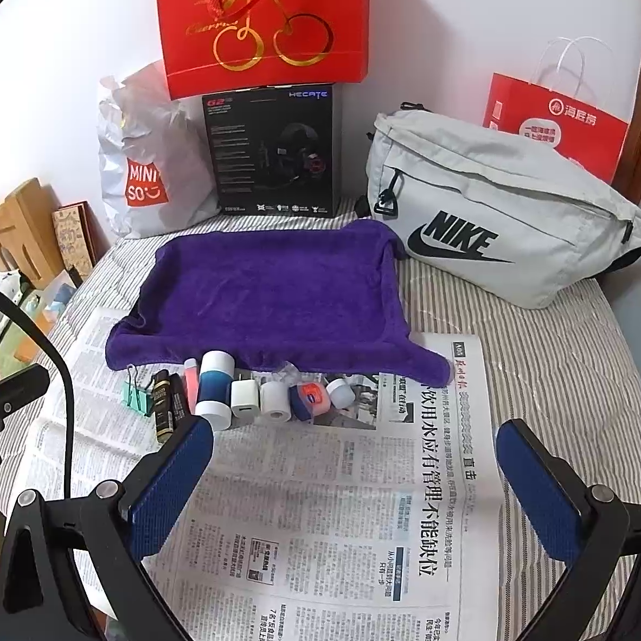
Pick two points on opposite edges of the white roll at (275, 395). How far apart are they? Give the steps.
Actual span ≈ 3.9 cm
Edge pixels: (275, 381), (275, 422)
Span in the image = 422 − 381 = 41 px
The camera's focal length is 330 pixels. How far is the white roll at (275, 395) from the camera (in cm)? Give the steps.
Distance = focal length × actual span ÷ span in the image = 330 × 3.9 ÷ 41 = 31.4 cm
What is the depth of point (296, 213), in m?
0.554
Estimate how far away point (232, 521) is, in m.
0.236
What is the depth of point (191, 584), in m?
0.192
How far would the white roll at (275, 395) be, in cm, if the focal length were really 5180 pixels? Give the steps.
Distance = focal length × actual span ÷ span in the image = 5180 × 3.9 ÷ 41 = 492.7 cm
